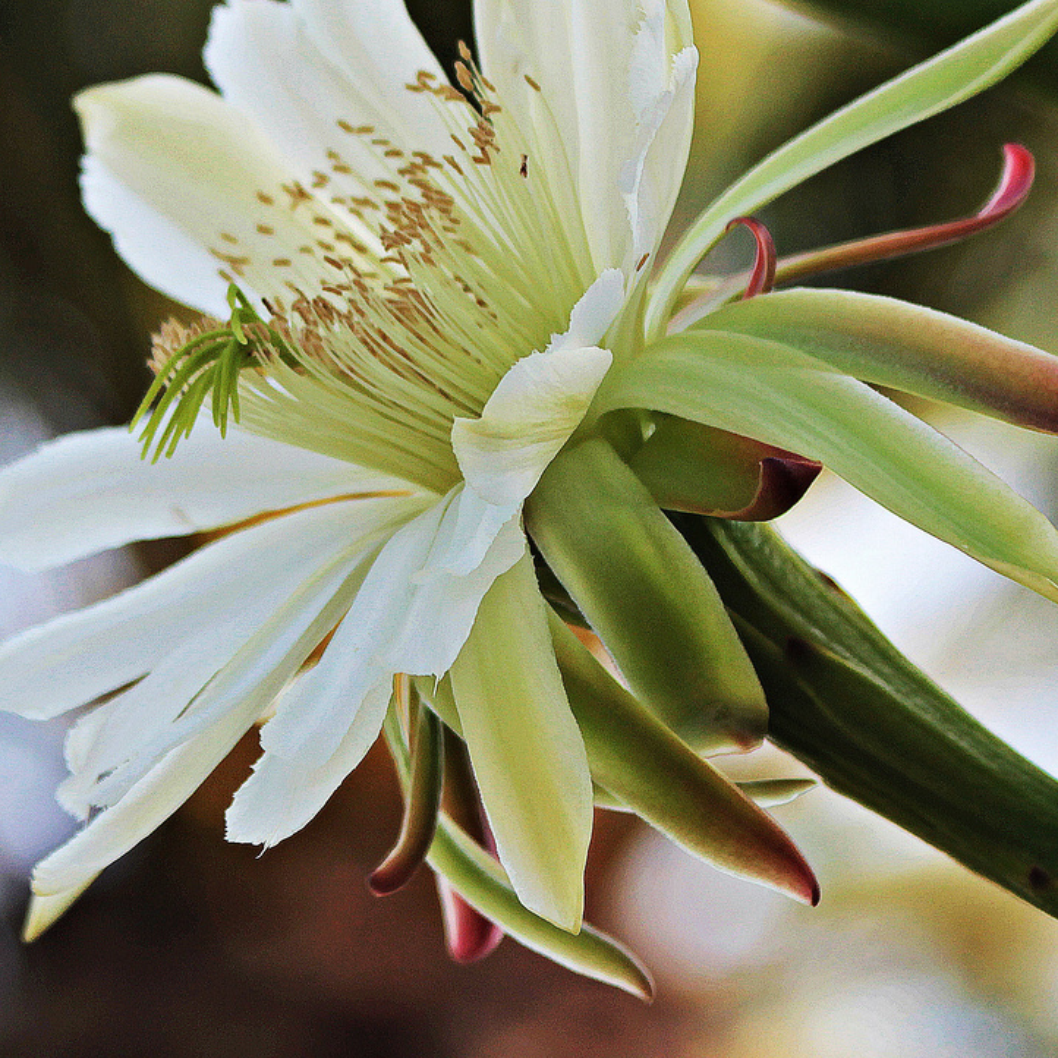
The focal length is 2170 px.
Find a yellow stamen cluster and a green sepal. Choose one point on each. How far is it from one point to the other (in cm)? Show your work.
Yellow stamen cluster: at (384, 290), depth ≈ 26.2 cm
Green sepal: at (852, 447), depth ≈ 20.4 cm
Difference across the image ≈ 5.4 cm
Depth difference = 26.2 − 20.4 = 5.8 cm
Total distance = √(difference across the image² + depth difference²) = √(5.4² + 5.8²) = 7.9 cm
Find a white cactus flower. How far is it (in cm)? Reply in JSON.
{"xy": [460, 380], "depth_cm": 25.7}
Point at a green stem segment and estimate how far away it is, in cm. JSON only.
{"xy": [1047, 827], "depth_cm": 21.0}
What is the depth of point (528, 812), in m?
0.205
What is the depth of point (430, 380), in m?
0.257
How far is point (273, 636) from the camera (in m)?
0.232
